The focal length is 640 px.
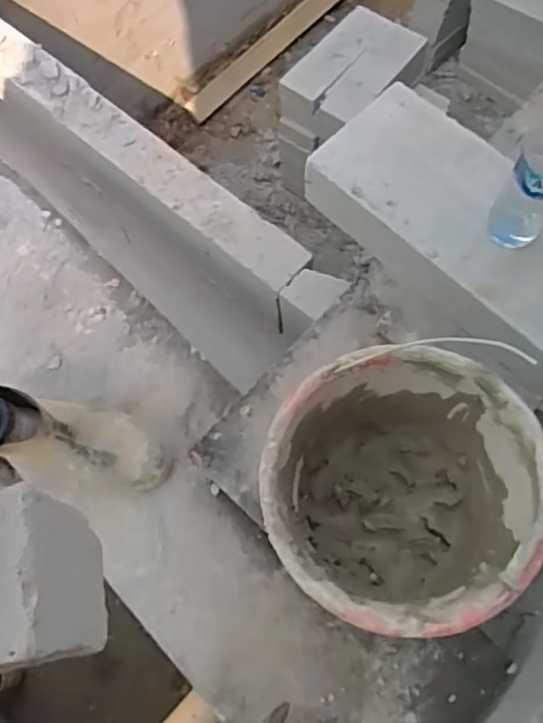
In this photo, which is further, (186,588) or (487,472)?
(186,588)

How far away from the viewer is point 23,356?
3.118ft

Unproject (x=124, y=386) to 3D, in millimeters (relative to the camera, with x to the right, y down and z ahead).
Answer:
(-213, 36, 927)

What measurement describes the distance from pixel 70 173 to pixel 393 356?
1022mm

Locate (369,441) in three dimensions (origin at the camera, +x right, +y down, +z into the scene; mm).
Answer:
(124, 102, 818)

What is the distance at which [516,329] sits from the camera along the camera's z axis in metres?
0.77

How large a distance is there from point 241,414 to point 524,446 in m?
0.36

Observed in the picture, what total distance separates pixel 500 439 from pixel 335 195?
0.39 m

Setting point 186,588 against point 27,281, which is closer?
point 186,588

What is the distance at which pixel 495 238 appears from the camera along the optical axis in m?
0.79

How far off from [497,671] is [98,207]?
3.839 feet

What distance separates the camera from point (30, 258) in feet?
3.29

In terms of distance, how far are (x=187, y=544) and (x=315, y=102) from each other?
2.12 meters

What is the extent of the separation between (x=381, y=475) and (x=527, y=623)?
303mm

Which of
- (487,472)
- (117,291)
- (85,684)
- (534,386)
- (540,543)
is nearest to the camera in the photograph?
(540,543)

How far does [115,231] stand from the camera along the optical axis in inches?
56.95

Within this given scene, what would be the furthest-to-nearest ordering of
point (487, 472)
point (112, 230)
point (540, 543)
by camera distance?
point (112, 230)
point (487, 472)
point (540, 543)

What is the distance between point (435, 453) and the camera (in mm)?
798

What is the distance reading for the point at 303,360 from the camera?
87.6 centimetres

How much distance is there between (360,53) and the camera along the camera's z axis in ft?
8.35

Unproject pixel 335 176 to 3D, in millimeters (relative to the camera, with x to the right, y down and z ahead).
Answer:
(87, -251, 847)

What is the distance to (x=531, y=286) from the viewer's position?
0.77m

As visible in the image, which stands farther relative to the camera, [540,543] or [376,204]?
[376,204]
